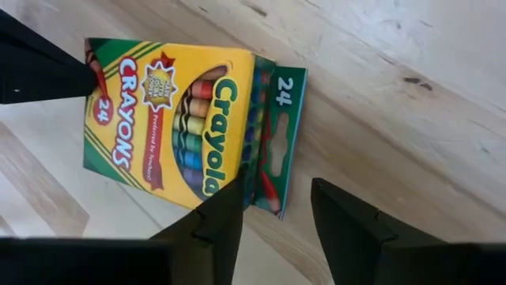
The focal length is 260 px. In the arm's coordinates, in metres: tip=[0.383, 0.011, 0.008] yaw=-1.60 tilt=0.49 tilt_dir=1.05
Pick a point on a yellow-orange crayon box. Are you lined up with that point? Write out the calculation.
Yellow-orange crayon box: pixel (176, 100)
Spot straight below the gripper: (284, 181)
Offset right in the picture ~ -0.044 m
Offset up in the picture ~ 0.036 m
Picture right, in the arm's axes = (cos(yaw), sin(yaw)) = (cos(-1.60), sin(-1.60)) = (-0.029, -1.000)
Picture up, in the arm's axes = (-sin(yaw), cos(yaw)) = (1.000, -0.029)
Move = offset right * picture right + offset up * picture up = -0.044 * (-0.029, -1.000) + 0.036 * (1.000, -0.029) = (0.037, 0.043) m
New position = tip + move = (0.383, 0.011) + (0.037, 0.043) = (0.420, 0.054) m
Distance to move = sqrt(0.037**2 + 0.043**2) = 0.057 m
Lined up (within 0.02 m)? 0.057 >= 0.02, so no
